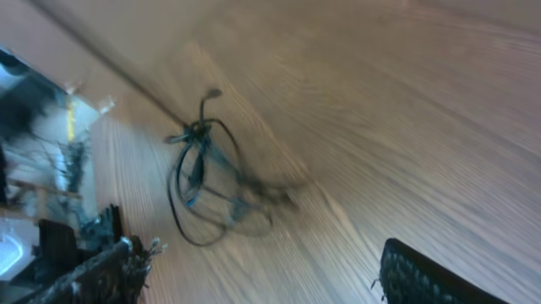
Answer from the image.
Please report the distance between the lens and pixel <444, 162>. Tell me briefly.
36.0cm, roughly.
Which is further into the scene, pixel <488, 225> or pixel <90, 237>? Answer in a sentence.
Pixel <90, 237> is deeper.
Pixel <204, 48> — depth? Tell me briefly.
78.9cm, roughly.
So how far is pixel <204, 48> from pixel <444, 162>? Tell me briefly.
67.4cm or so.
What's the camera depth reading for pixel <118, 235>? Answer in a sentence.
The camera is 53.9cm from pixel <118, 235>.
